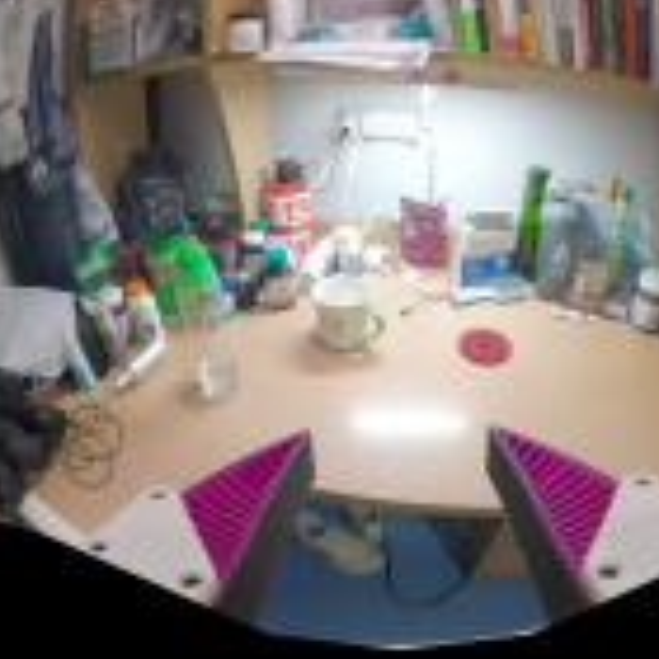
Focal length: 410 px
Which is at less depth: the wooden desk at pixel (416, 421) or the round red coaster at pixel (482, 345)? the wooden desk
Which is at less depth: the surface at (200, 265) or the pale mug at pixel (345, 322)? the surface at (200, 265)
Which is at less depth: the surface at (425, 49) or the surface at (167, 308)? the surface at (425, 49)
